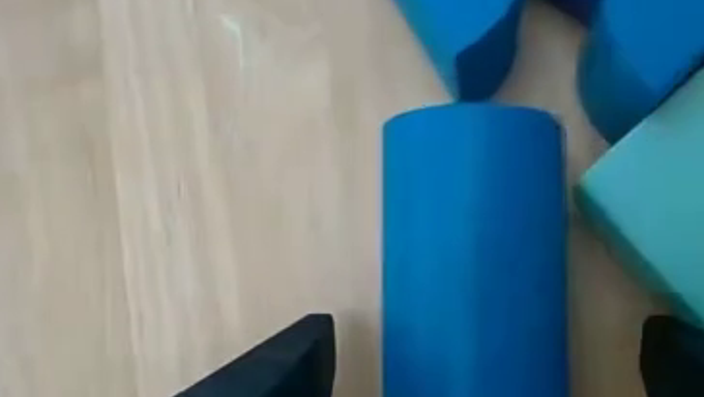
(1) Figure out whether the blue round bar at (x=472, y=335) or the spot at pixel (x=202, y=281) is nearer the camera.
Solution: Should be the blue round bar at (x=472, y=335).
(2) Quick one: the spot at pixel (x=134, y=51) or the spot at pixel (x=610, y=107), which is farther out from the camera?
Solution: the spot at pixel (x=134, y=51)
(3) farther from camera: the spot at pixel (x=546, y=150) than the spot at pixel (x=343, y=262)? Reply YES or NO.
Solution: NO.
